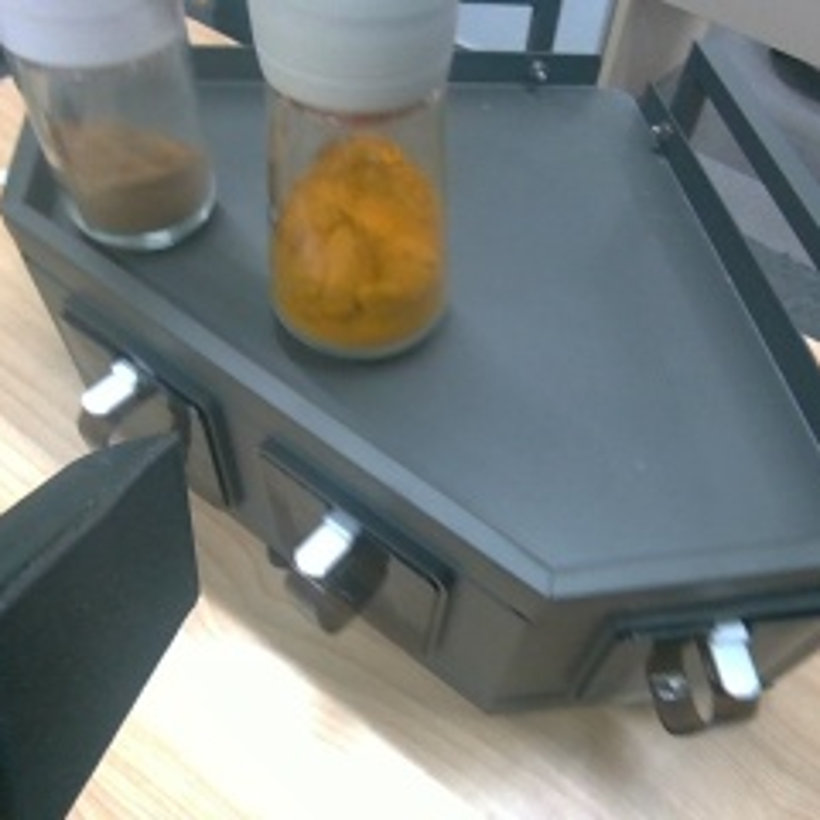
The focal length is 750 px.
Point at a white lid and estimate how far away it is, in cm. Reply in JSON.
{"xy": [353, 52], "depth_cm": 17.9}
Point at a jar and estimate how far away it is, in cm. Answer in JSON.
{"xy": [97, 52], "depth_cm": 22.0}
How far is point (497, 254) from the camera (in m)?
0.307
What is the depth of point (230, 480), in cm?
29.3
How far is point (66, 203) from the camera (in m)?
0.272
